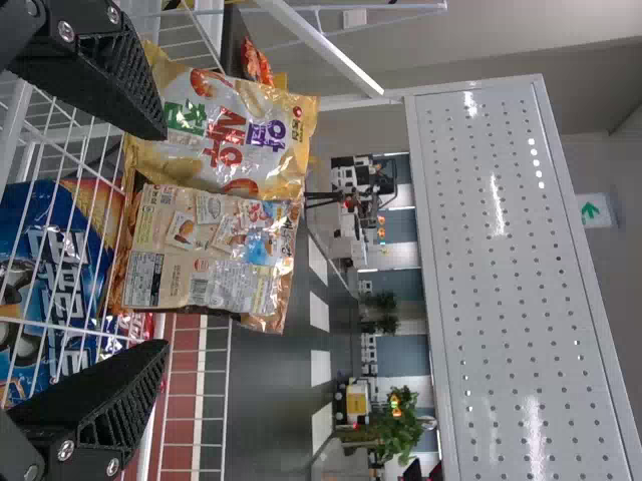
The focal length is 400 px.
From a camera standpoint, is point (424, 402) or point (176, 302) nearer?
point (176, 302)

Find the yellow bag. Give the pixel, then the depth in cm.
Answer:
(226, 131), 50.4 cm

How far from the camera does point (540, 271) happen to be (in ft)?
1.51

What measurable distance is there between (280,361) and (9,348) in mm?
3997

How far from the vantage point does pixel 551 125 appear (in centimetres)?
51.8

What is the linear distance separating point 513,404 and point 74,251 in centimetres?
50.4

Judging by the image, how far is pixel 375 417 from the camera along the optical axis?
6961 mm

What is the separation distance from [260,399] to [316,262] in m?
3.20

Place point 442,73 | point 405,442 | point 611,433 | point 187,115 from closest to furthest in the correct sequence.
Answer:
point 611,433, point 187,115, point 442,73, point 405,442

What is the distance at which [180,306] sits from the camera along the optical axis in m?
0.44

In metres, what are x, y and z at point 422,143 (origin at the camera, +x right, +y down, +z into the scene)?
(0.131, -0.128, 0.534)

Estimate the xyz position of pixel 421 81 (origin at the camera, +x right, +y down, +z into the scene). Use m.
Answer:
(0.489, -0.799, 2.003)

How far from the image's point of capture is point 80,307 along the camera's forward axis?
0.44m

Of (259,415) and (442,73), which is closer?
(442,73)

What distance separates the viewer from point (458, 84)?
1.821 ft

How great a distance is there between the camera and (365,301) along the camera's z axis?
8.06 meters

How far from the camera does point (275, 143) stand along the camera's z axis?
529 millimetres

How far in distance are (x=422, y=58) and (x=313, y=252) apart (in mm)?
4674
